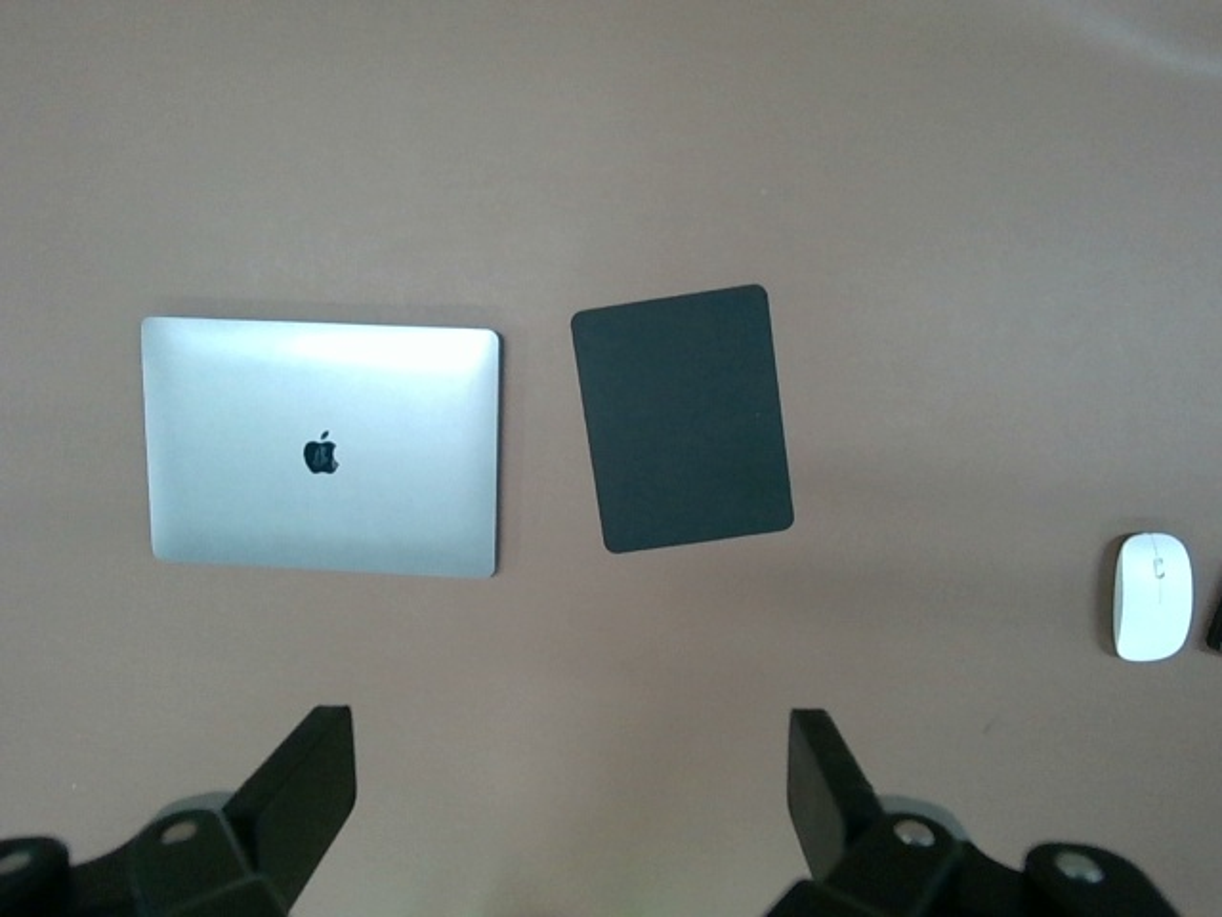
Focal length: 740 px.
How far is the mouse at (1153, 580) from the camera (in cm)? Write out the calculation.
Actual size ≈ 10.9 cm
Edges: (1153, 533), (1153, 660)
Size in pixels = 660 - 533 = 127 px
Distance from the camera = focal length * actual size / size in pixels = 740 * 10.9 / 127 = 63.5 cm
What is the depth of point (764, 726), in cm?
66.0
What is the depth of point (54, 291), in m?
0.623
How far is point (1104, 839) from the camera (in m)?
0.668
